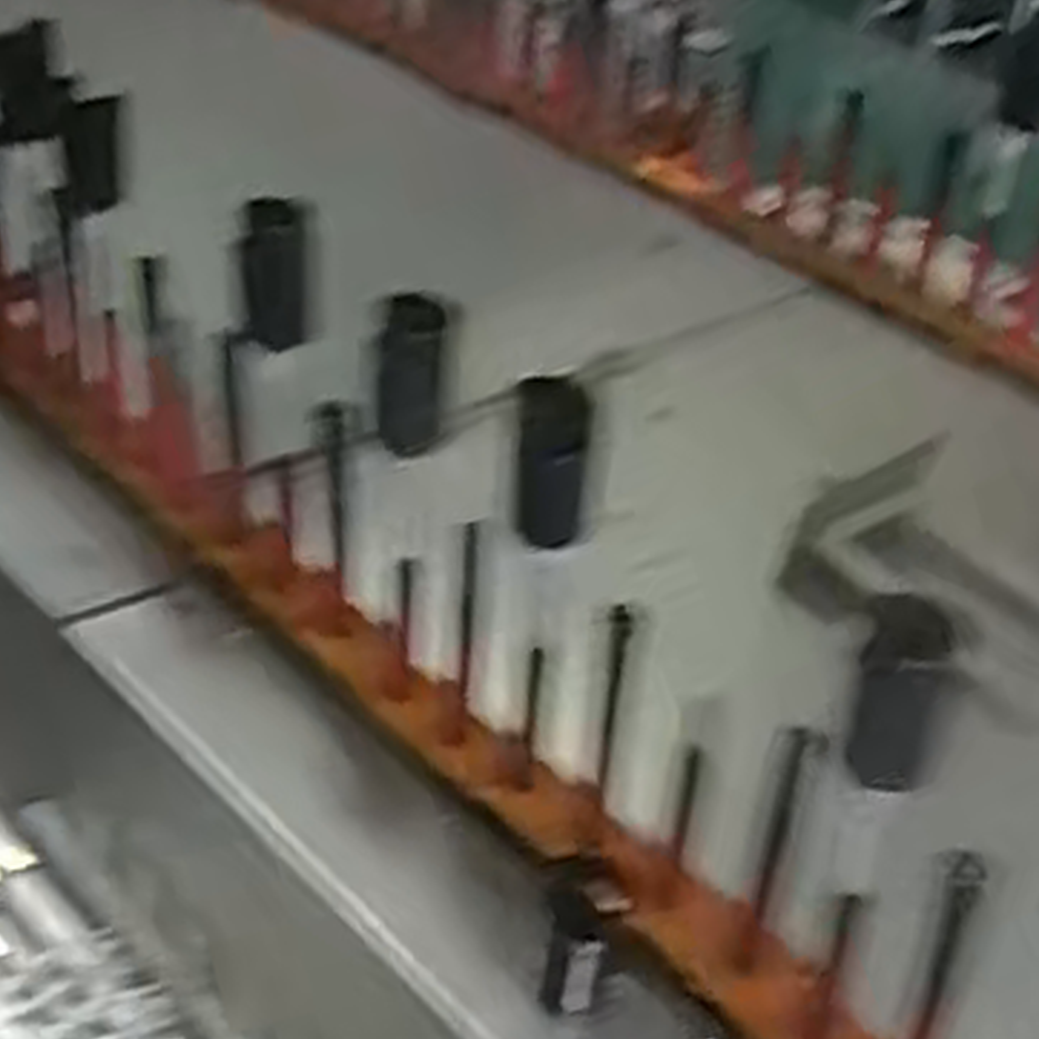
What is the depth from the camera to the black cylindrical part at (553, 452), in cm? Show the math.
Opposite edges: (555, 374), (550, 551)
Physical size across the line of sight ≈ 8.0 cm
Apparent size = √((555 − 550)² + (551 − 374)²) = 177 px
Focal length ≈ 1670 px
Depth = focal length × physical size ÷ apparent size = 1670 × 8.0 ÷ 177 = 75.5 cm
